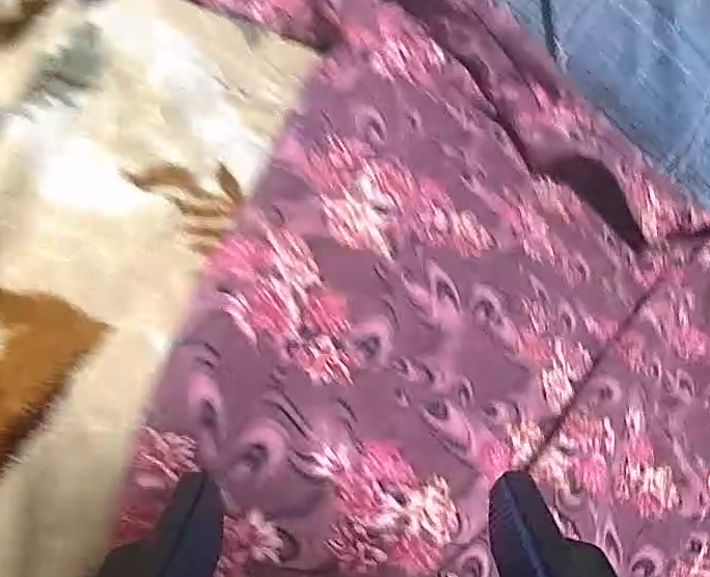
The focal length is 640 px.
farther from viewpoint the surface at (7, 133) vs the surface at (481, 140): surface at (481, 140)
spatial distance the purple floral shirt near (448, 306) to the surface at (335, 21) (mm): 204
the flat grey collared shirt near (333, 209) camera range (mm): Not in view.
